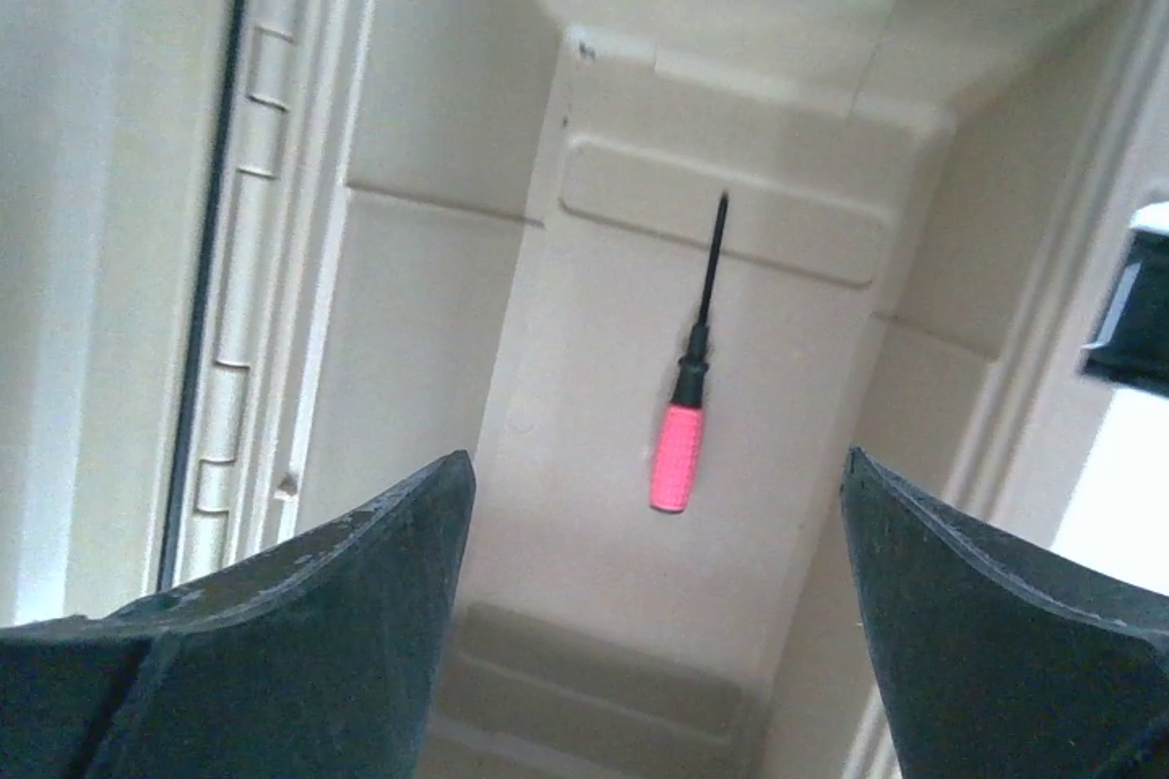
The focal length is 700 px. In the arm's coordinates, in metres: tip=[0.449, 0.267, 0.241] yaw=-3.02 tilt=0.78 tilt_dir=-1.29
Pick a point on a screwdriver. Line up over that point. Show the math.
Screwdriver: at (682, 406)
Where the gripper would land: (724, 372)
Gap right in the image ≈ -0.020 m
Gap up in the image ≈ -0.018 m
Image right, in the arm's axes = (cos(yaw), sin(yaw)) = (cos(-3.02), sin(-3.02)) = (-0.993, -0.121)
Image up, in the arm's axes = (-sin(yaw), cos(yaw)) = (0.121, -0.993)
Move = gap right × image right + gap up × image up = -0.020 × (-0.993, -0.121) + (-0.018) × (0.121, -0.993) = (0.018, 0.020) m
Target = tip + move = (0.449, 0.267) + (0.018, 0.020) = (0.467, 0.287) m
Distance to move = √(0.018² + 0.020²) = 0.027 m
Lined up before the move (within 0.02 m)? 0.027 ≥ 0.02, so no
